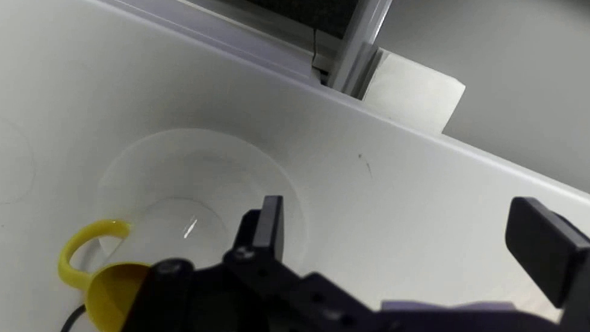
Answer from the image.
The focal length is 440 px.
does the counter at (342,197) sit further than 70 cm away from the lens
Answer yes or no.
no

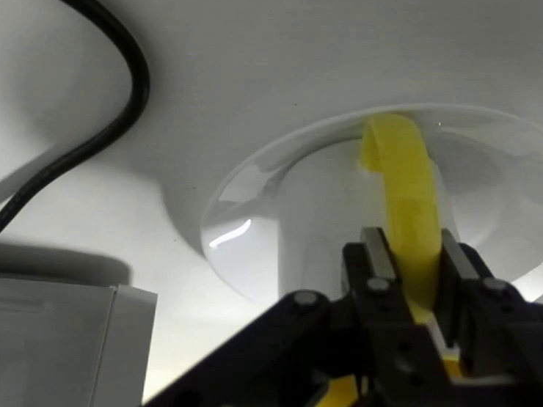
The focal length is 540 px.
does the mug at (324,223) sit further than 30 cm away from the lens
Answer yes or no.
no

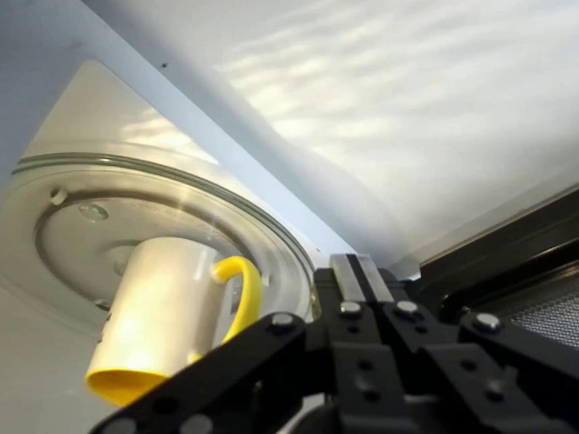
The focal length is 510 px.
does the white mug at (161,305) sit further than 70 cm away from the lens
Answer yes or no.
no

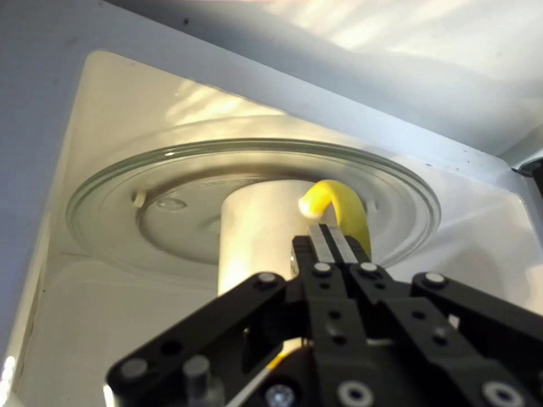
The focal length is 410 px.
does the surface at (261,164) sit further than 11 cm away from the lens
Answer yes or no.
yes

